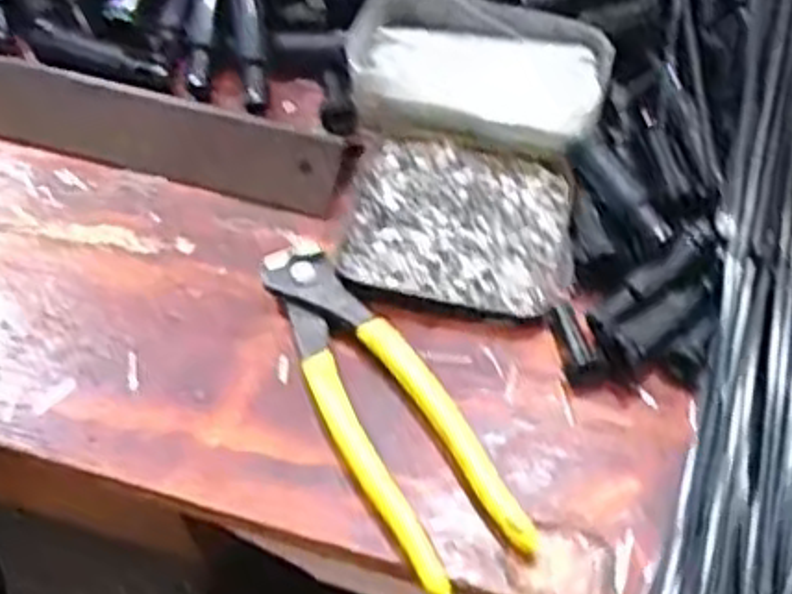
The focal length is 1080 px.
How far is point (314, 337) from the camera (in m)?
0.427
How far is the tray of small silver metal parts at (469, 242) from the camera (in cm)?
49.1
